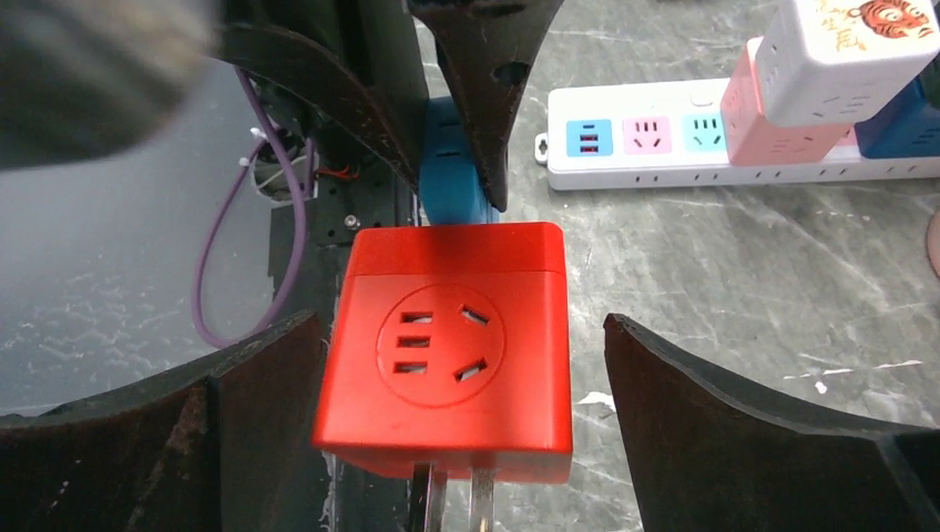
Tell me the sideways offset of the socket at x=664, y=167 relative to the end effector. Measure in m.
0.139 meters to the right.

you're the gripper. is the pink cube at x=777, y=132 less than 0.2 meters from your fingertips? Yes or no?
No.

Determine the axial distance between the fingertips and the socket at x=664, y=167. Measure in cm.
19.6 centimeters.

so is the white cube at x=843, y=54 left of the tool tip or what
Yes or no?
No.

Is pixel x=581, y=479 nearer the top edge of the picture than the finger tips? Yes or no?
No.

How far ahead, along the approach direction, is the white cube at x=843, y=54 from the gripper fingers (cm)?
13.7 centimeters.

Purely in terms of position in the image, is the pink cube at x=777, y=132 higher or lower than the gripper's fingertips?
Higher.

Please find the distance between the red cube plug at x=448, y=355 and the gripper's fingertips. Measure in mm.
37 millimeters.

